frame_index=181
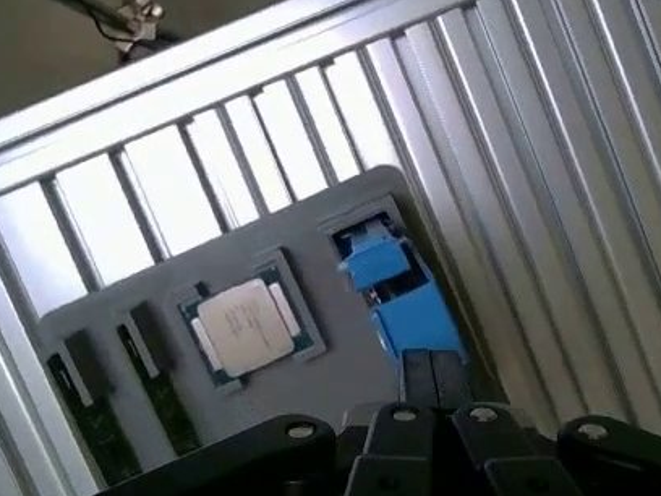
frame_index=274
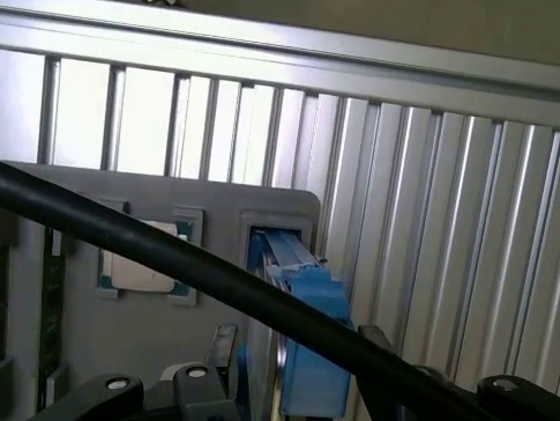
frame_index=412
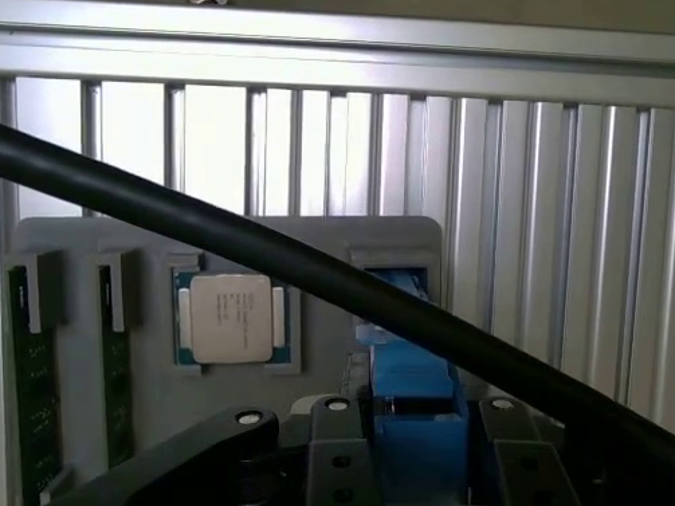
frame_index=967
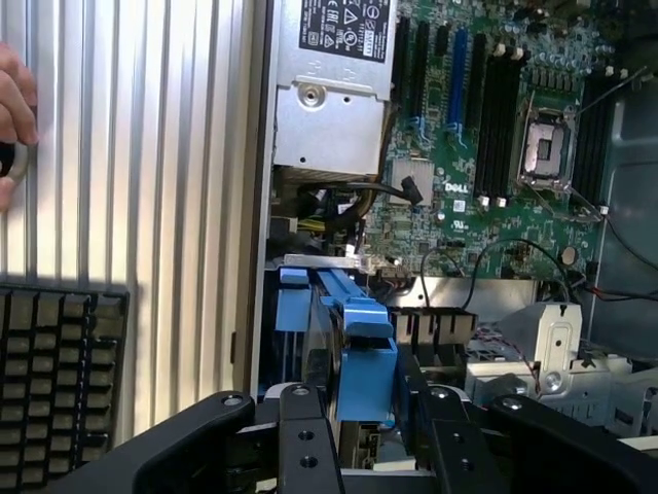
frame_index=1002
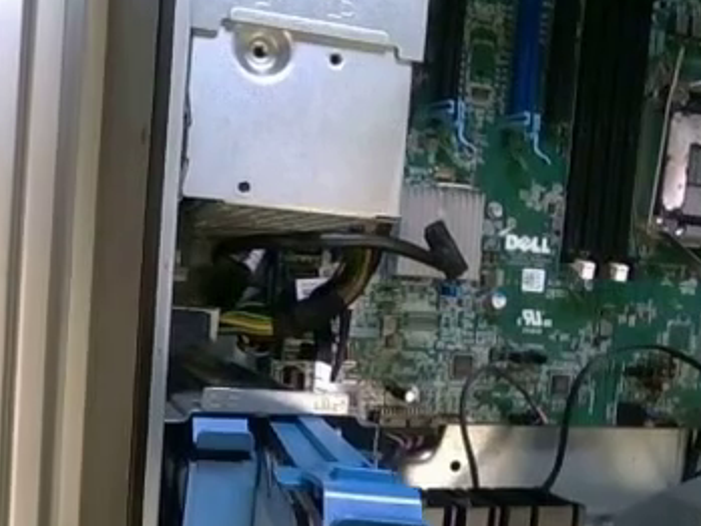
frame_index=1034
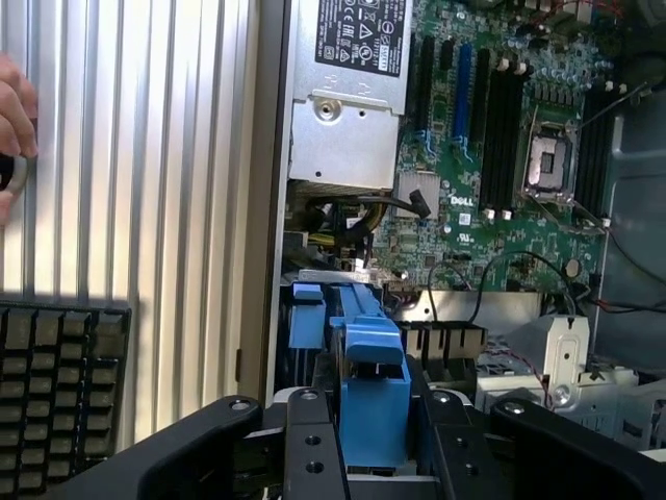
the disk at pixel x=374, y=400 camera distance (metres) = 0.122
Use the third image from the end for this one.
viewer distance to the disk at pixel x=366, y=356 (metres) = 0.137
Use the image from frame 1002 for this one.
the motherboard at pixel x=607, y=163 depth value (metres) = 0.438
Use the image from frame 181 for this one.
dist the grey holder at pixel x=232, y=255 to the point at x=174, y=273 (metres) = 0.032
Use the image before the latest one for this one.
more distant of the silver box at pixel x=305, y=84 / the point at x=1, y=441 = point at x=1, y=441
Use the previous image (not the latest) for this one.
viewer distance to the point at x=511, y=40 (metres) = 0.418
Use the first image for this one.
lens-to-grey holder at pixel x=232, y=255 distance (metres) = 0.337
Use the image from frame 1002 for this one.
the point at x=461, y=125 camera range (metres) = 0.389
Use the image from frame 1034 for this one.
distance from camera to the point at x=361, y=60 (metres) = 0.230
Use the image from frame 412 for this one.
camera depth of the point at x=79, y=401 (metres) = 0.268
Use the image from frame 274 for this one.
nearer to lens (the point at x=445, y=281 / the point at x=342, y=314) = point at x=342, y=314
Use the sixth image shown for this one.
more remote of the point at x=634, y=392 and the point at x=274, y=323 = point at x=634, y=392
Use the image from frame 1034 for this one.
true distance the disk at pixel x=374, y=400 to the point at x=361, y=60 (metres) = 0.187
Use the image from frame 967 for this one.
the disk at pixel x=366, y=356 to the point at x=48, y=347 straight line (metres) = 0.319
